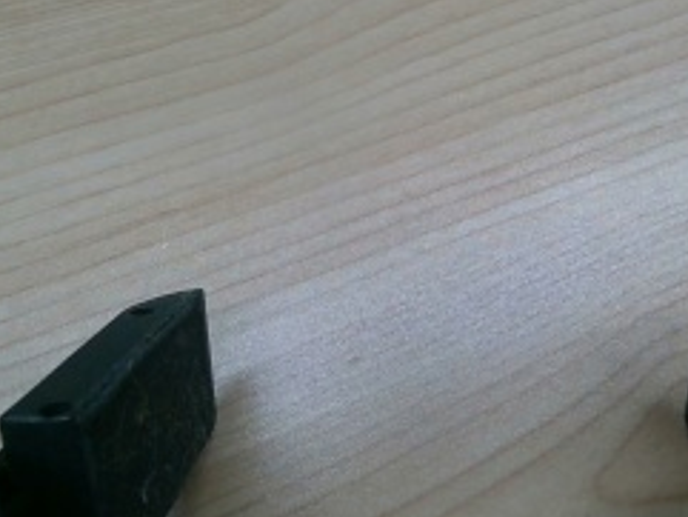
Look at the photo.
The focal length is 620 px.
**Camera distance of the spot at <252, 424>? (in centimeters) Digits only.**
10.6

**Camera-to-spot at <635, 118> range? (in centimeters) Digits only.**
13.4

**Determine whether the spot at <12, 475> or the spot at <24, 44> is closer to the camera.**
spot at <12, 475>

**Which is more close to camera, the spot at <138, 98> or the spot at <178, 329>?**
spot at <178, 329>

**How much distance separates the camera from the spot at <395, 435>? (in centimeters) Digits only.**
10.3

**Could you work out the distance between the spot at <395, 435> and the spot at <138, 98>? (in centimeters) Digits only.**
9.6

